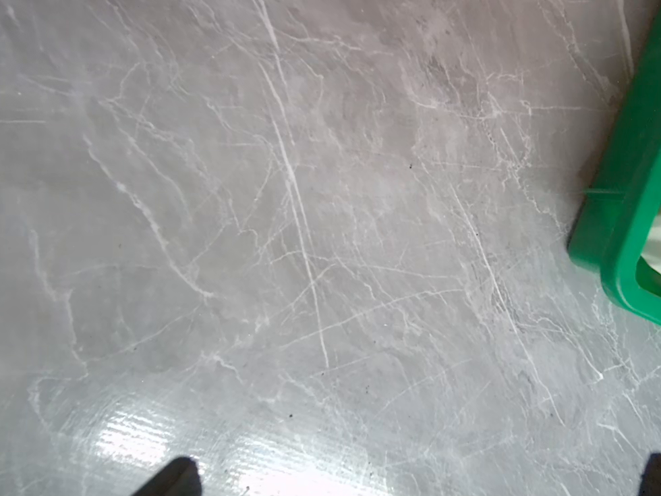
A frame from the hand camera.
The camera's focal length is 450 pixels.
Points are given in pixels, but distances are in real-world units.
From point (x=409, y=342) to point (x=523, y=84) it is 0.148m.
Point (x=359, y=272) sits 0.239m from the camera.
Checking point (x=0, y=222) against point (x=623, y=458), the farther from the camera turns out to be point (x=623, y=458).
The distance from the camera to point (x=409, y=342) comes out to 0.246m.
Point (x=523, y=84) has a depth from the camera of 0.233m.
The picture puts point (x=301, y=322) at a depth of 0.240m.
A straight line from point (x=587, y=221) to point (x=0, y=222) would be 0.279m long.
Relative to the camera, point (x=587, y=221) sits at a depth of 0.231m.
